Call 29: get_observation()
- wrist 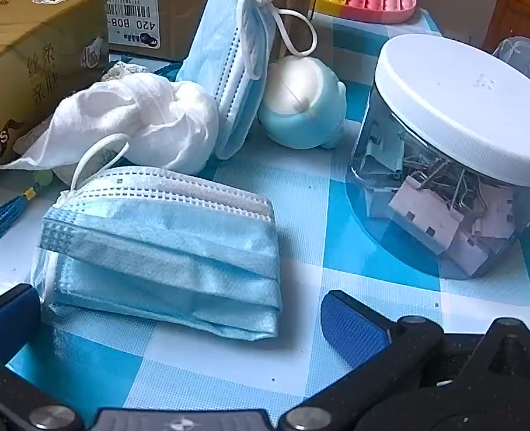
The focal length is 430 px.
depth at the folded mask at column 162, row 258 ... 13.5 cm.
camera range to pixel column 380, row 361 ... 7.9 cm.
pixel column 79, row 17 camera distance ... 19.9 cm.
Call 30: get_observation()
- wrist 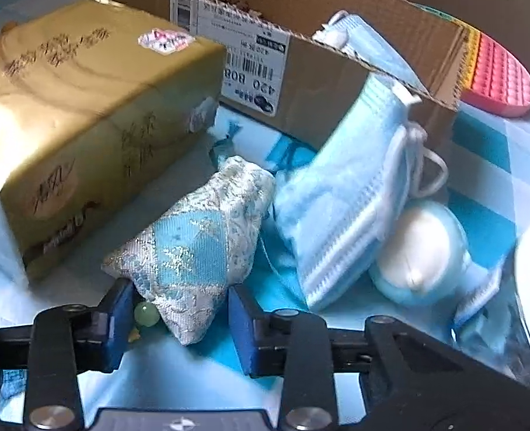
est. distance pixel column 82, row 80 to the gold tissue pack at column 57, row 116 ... 2.4 cm.
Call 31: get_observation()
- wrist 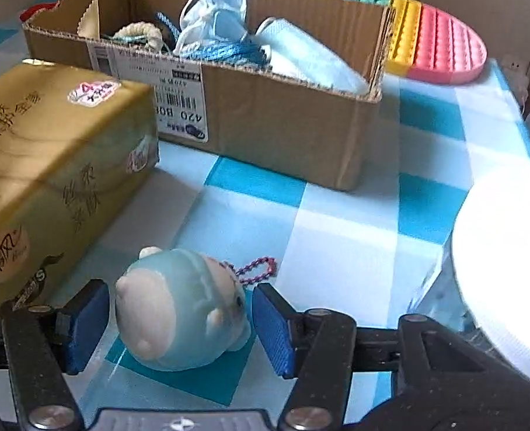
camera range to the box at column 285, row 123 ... 22.6 cm.
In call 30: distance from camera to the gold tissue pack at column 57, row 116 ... 13.7 cm.
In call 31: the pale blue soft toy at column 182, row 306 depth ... 12.0 cm.
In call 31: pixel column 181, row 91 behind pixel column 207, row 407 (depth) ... 7.2 cm.
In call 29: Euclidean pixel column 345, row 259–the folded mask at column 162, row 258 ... 8.0 cm.
